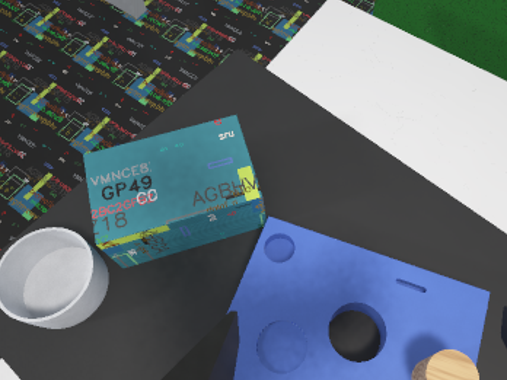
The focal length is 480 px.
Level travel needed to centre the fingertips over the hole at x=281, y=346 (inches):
1.8
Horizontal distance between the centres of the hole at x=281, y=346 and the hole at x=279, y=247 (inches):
3.2
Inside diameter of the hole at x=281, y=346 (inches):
1.6
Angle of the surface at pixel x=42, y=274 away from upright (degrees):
90
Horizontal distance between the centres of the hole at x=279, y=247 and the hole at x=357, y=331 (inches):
3.8
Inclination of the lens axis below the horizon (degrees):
64
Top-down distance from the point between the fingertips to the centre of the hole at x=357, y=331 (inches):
1.5
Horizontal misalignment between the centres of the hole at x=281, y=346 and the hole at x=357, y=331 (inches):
2.4
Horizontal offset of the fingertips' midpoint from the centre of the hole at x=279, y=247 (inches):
4.4
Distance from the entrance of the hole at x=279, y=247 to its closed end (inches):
0.5
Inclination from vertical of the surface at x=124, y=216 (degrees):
90
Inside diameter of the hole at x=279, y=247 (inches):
1.1
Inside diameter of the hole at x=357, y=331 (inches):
1.8
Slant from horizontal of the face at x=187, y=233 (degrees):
90
